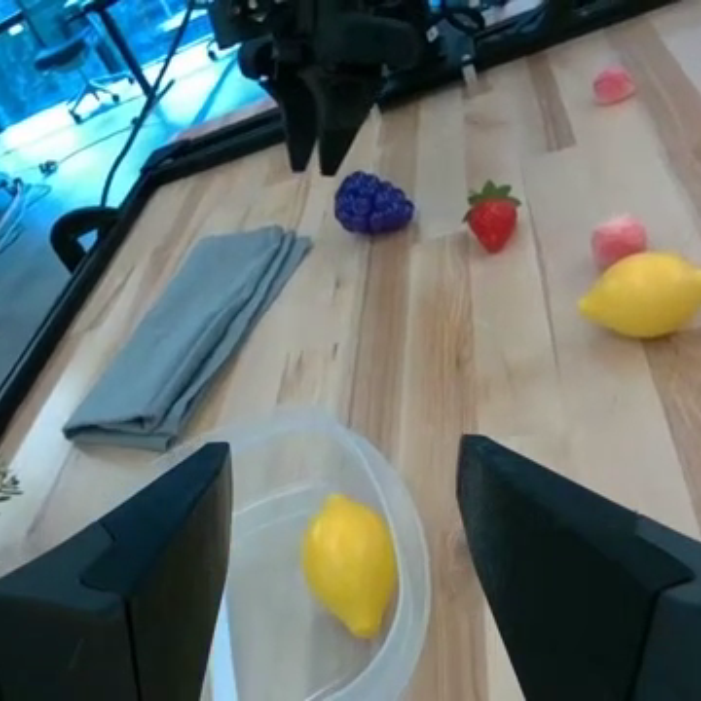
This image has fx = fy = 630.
Sweeping your eyes across this photo in one direction, from which side, left or right, should you start so that the red strawberry at column 491, row 217 is seen before the yellow fruit at column 347, row 542?
Right
If the camera focused exactly on the red strawberry at column 491, row 217, would the yellow fruit at column 347, row 542 be blurred because it lies in front of the focus or behind the focus?
In front of the focus
